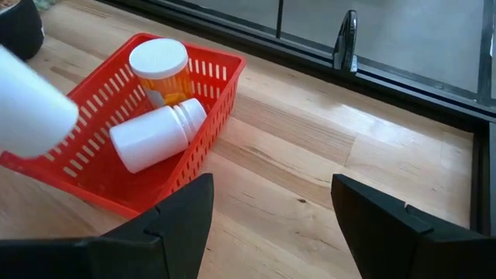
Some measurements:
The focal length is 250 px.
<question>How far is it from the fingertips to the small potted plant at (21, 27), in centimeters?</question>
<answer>roughly 33.8 centimeters</answer>
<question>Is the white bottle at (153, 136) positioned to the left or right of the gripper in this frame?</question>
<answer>Pretty sure it's left.</answer>
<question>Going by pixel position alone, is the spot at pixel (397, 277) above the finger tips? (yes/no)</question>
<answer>No.</answer>
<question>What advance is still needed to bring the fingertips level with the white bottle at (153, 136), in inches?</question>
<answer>About 3.3 inches along the axis.</answer>
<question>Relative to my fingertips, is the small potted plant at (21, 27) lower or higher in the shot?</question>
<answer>The small potted plant at (21, 27) is higher in the shot.</answer>
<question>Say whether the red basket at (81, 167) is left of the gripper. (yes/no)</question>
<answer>yes</answer>
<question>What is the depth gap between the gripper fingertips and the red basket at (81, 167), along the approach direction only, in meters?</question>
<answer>Something like 0.087 meters.</answer>
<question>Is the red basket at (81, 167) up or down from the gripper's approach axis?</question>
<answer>You'd move down.</answer>
